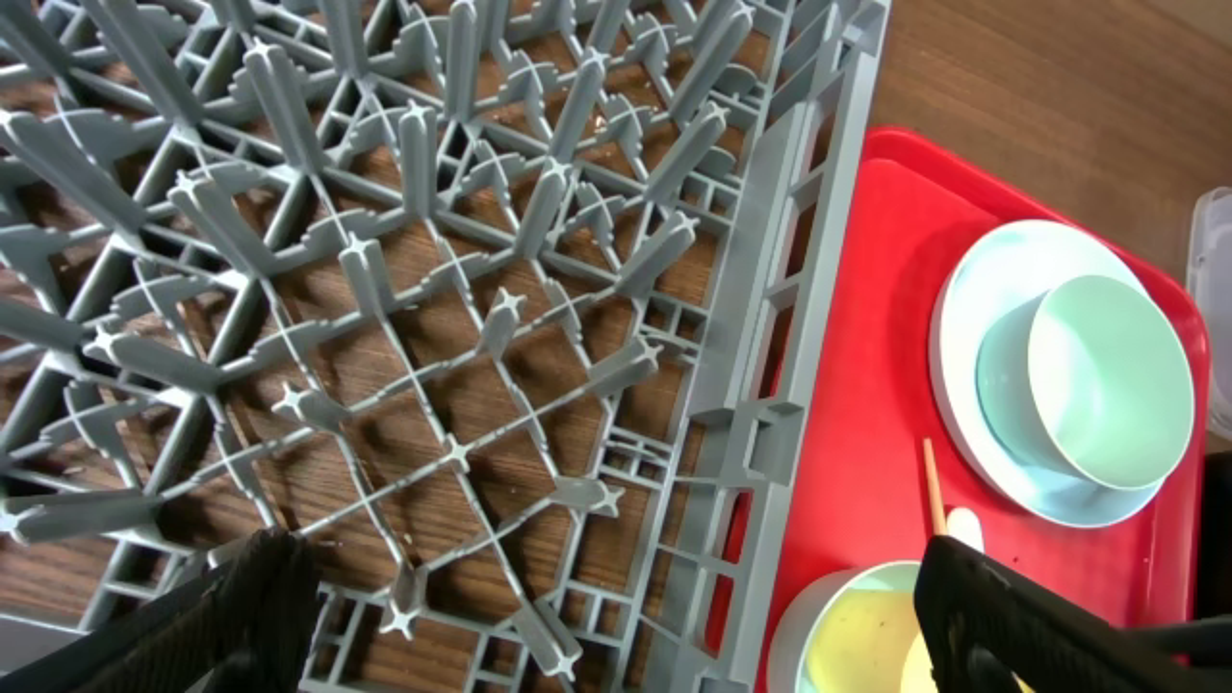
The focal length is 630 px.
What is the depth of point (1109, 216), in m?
0.43
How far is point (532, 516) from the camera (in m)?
0.29
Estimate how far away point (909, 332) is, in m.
0.36
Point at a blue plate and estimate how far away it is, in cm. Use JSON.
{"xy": [973, 416], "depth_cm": 36.1}
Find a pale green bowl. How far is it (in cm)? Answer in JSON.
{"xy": [1105, 376], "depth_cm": 38.8}
